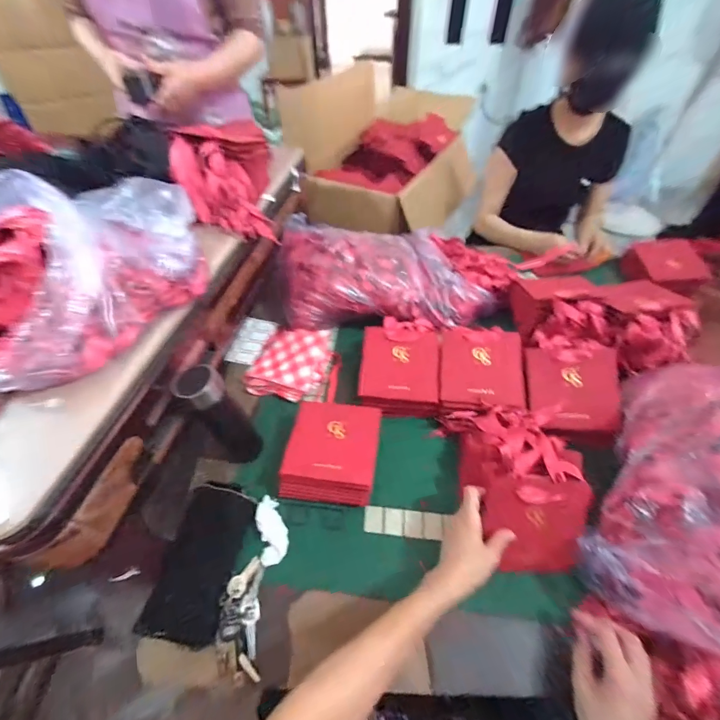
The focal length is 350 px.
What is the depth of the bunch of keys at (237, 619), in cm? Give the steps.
Edges: (257, 556), (252, 682)
Actual span ≈ 17.2 cm
Apparent span = √((257 - 252)² + (682 - 556)²) = 126 px
Depth = focal length × actual span / apparent span = 350 × 17.2 / 126 = 47.8 cm
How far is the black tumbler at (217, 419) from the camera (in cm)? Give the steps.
Edges: (184, 371), (258, 456)
Actual span ≈ 18.6 cm
Apparent span = √((258 - 184)² + (456 - 371)²) = 113 px
Depth = focal length × actual span / apparent span = 350 × 18.6 / 113 = 57.6 cm
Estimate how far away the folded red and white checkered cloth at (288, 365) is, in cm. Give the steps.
Edges: (245, 372), (329, 371)
Actual span ≈ 17.6 cm
Apparent span = √((329 - 245)² + (372 - 371)²) = 84 px
Depth = focal length × actual span / apparent span = 350 × 17.6 / 84 = 73.3 cm
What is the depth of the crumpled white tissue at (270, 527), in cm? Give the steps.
Edges: (267, 495), (276, 565)
Actual span ≈ 11.0 cm
Apparent span = √((276 - 267)² + (565 - 495)²) = 71 px
Depth = focal length × actual span / apparent span = 350 × 11.0 / 71 = 54.2 cm
